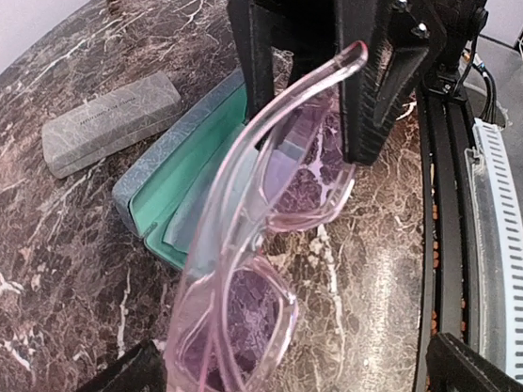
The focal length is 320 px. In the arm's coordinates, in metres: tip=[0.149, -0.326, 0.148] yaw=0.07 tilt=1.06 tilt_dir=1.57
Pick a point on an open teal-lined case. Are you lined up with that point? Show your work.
Open teal-lined case: at (199, 173)
Going straight down, the gripper lands at: (275, 378)
Offset right in the image ≈ -0.071 m
Offset up in the image ≈ 0.165 m
Image right, in the arm's axes = (cos(yaw), sin(yaw)) = (cos(0.07), sin(0.07)) = (0.998, 0.070)
Image up, in the arm's axes = (-sin(yaw), cos(yaw)) = (-0.070, 0.998)
Move = offset right * image right + offset up * image up = -0.071 * (0.998, 0.070) + 0.165 * (-0.070, 0.998) = (-0.082, 0.160) m
Goal = tip + move = (0.149, -0.326) + (-0.082, 0.160) = (0.067, -0.166) m
Length of the move = sqrt((-0.082)^2 + 0.160^2) = 0.180 m
Lined up (within 0.02 m)? 0.180 >= 0.02, so no
